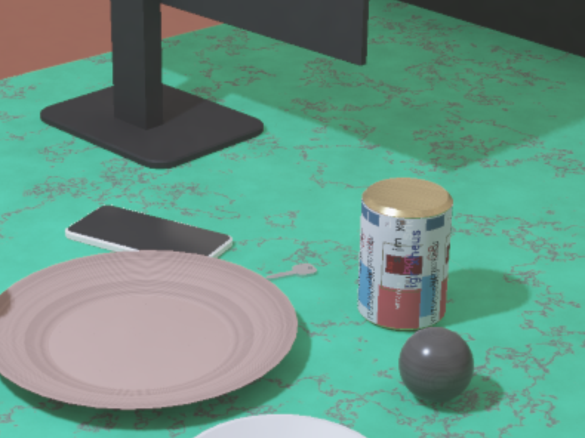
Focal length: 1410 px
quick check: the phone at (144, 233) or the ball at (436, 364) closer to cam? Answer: ball
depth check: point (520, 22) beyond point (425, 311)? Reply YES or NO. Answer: YES
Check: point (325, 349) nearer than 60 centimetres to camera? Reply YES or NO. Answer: NO
